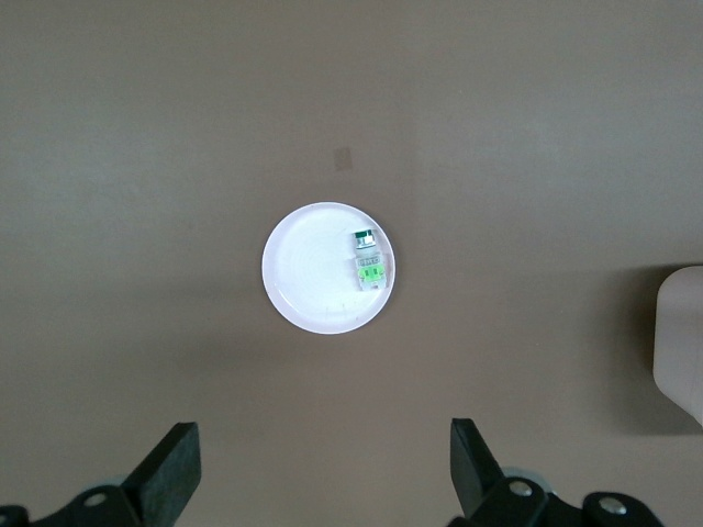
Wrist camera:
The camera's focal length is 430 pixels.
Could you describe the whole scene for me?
A round white plate sits on a plain grey-brown surface, with a small clear vial with a green-and-white label lying on it. Two dark gripper fingers reach in from the bottom edge. Part of a pale object with rounded corners shows at the right edge.

What's nearer the camera in this picture, the surface at (96, 433) or the spot at (680, 342)?
The spot at (680, 342)

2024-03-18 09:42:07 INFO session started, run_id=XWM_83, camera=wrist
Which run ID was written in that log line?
The run ID in the log line is XWM_83.

How far off is the spot at (370, 264) from whoever took this picture?
57.6 cm

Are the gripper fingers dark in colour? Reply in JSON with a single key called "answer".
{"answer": "yes"}

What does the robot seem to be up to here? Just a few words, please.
Possibly picking up a small vial

